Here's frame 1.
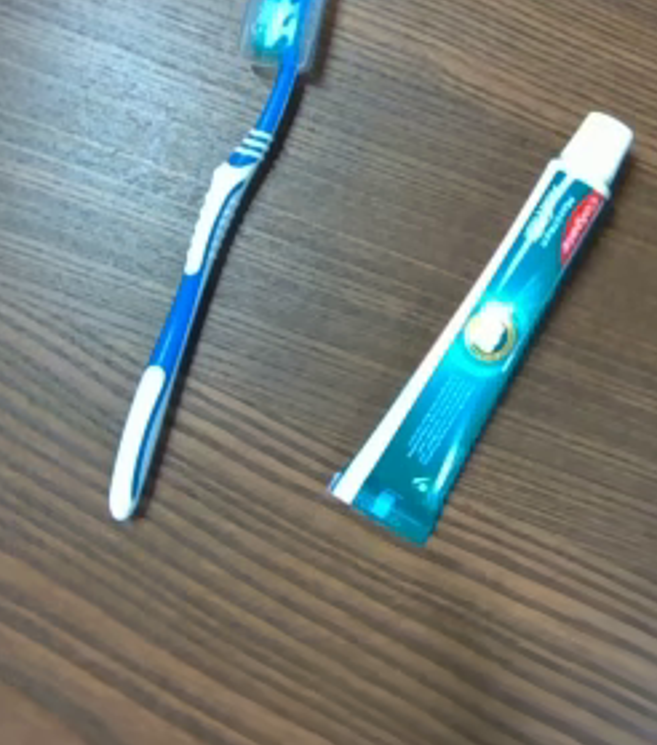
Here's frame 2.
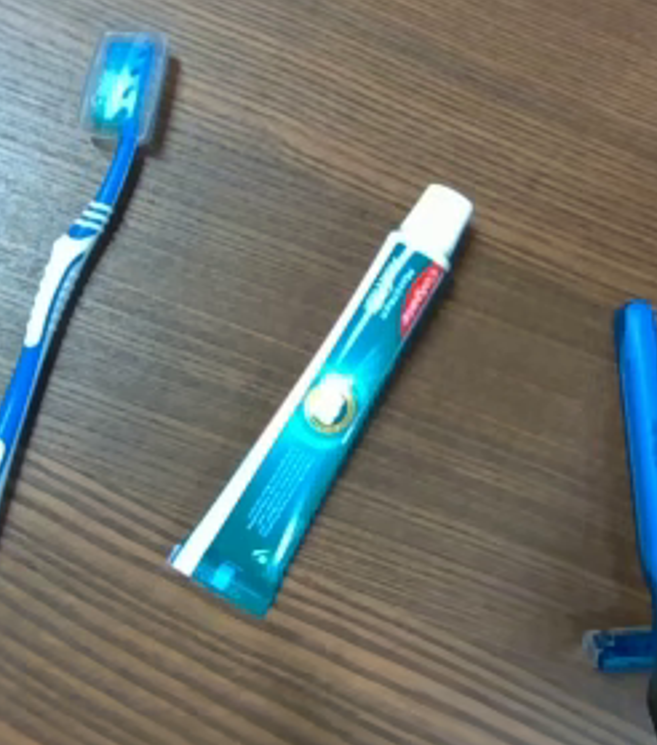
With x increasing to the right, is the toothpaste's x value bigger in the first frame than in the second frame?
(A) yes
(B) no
A

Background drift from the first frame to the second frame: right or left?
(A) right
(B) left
B

